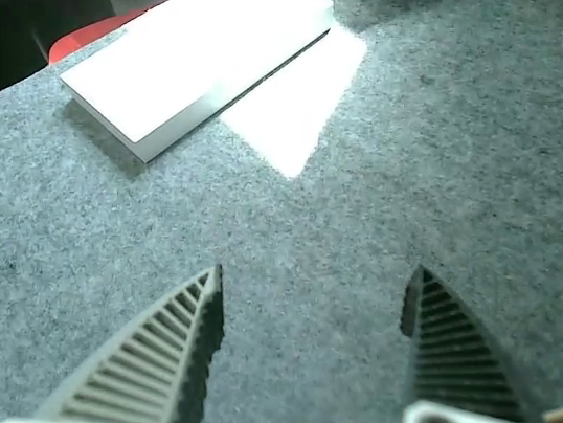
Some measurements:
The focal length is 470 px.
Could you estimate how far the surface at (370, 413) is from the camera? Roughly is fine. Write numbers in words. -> two hundred eighteen millimetres
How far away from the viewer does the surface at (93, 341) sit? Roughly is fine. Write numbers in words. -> two hundred forty-seven millimetres
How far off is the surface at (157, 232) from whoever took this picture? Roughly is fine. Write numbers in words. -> two hundred eighty-two millimetres
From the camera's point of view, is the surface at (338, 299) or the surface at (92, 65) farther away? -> the surface at (92, 65)
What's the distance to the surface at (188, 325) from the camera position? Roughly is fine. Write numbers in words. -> one hundred six millimetres
